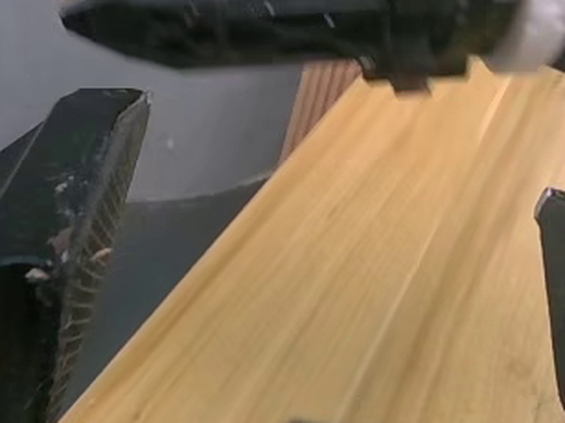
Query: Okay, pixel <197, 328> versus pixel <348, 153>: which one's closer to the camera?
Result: The nearer one is pixel <197, 328>.
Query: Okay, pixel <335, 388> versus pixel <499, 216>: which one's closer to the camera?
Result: The nearer one is pixel <335, 388>.
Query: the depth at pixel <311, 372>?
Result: About 12.2 inches from the camera.
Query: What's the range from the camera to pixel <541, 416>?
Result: About 12.5 inches from the camera.
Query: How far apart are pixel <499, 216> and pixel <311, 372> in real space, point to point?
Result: Estimated: 6.3 inches.
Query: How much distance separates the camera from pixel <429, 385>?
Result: The depth is 12.8 inches.
